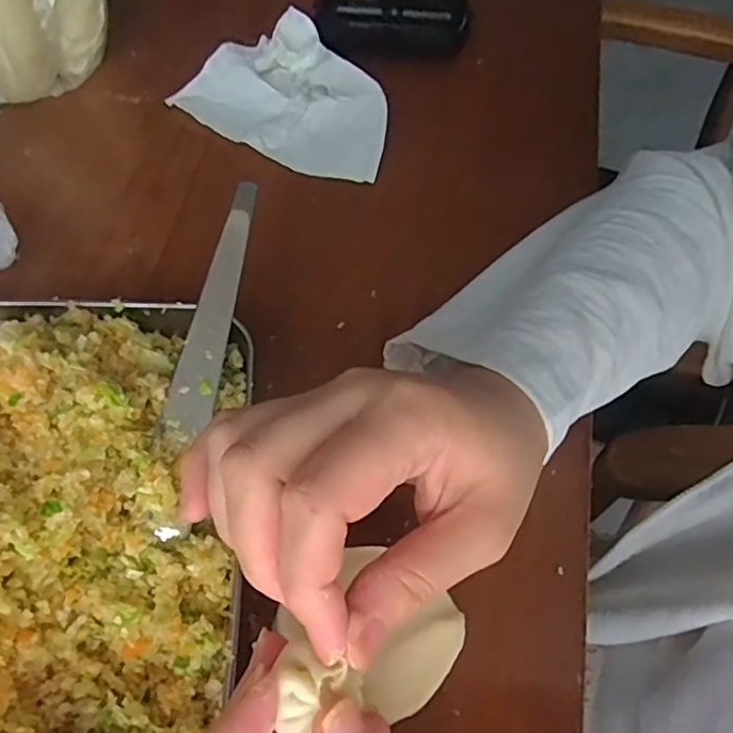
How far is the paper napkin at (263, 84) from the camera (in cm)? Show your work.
Edge pixels: (194, 76), (376, 179)
Actual span ≈ 13.8 cm
Apparent span = √((376 − 194)² + (179 − 76)²) = 209 px
Focal length ≈ 620 px
Distance from the camera = focal length × actual span / apparent span = 620 × 13.8 / 209 = 40.9 cm
